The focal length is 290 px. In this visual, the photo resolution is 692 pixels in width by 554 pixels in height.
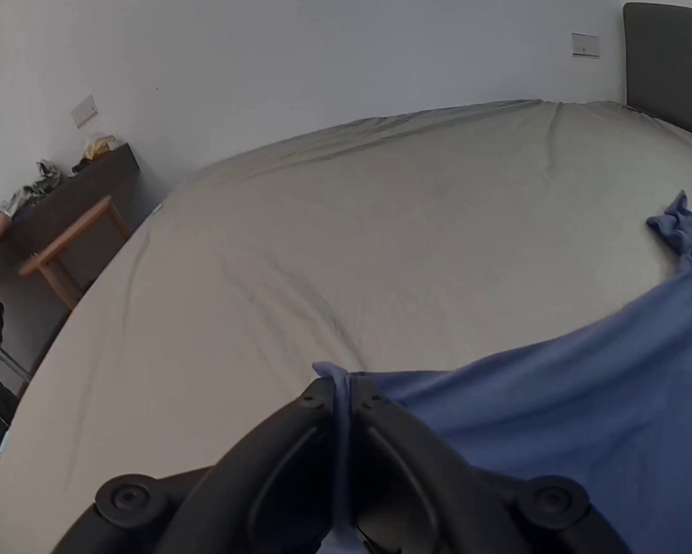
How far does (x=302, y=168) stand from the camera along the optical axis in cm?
71.2

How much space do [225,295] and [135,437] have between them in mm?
230

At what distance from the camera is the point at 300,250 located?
0.43 metres

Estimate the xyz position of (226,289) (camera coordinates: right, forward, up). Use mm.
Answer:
(-174, 405, -20)

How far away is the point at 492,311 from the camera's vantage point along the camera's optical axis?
0.912 feet

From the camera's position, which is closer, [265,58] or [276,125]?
[265,58]

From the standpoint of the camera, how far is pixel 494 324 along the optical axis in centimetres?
26.7

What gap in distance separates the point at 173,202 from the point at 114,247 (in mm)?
360

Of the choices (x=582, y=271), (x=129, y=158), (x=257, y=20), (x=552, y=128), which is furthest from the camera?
(x=129, y=158)

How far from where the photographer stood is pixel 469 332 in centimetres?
26.8

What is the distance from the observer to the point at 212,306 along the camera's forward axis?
0.38m

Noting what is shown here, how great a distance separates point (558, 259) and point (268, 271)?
1.286 feet

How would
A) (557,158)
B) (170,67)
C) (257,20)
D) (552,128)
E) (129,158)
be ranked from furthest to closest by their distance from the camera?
(129,158), (170,67), (257,20), (552,128), (557,158)

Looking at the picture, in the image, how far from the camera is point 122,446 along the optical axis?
9.32 inches

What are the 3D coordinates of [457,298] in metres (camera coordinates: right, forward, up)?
(0.120, 0.301, -0.025)

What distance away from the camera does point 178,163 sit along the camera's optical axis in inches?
41.25

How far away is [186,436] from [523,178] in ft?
2.07

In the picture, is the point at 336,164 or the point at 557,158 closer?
the point at 557,158

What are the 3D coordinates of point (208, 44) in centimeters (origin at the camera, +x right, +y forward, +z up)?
(-49.0, 73.6, 81.5)

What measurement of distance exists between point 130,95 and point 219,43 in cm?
45.3

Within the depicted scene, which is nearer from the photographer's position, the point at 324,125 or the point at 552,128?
the point at 552,128

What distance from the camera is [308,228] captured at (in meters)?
0.48

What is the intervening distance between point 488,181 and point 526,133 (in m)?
0.33
